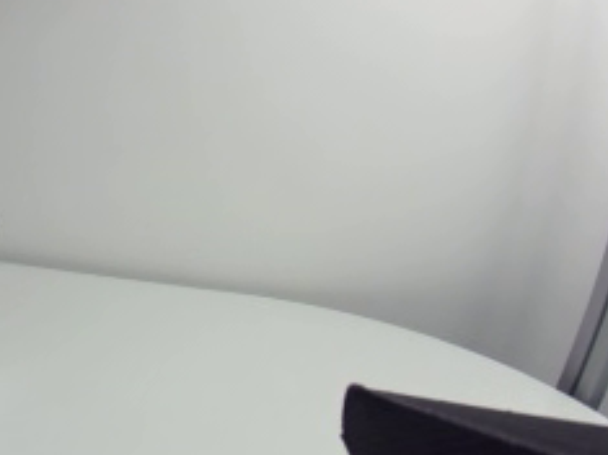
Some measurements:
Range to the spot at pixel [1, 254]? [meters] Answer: Around 0.732 meters
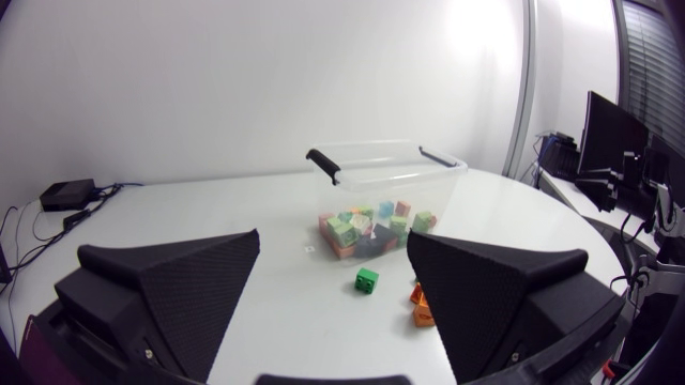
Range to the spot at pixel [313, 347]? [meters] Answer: Around 0.258 meters
